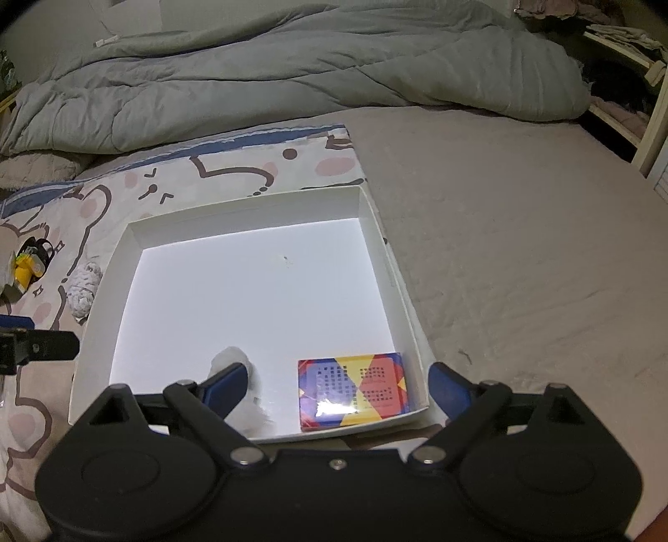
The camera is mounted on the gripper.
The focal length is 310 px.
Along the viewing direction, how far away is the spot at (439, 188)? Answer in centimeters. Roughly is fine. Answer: 47 centimeters or so.
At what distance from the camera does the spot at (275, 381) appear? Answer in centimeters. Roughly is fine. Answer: Its depth is about 27 centimeters.
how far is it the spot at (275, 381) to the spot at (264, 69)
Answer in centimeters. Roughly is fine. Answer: Estimated: 67 centimeters.
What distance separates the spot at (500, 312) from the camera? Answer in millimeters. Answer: 328 millimeters or so.
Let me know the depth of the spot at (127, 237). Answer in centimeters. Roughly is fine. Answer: Depth: 34 centimeters.
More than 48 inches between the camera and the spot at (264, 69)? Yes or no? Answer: No.
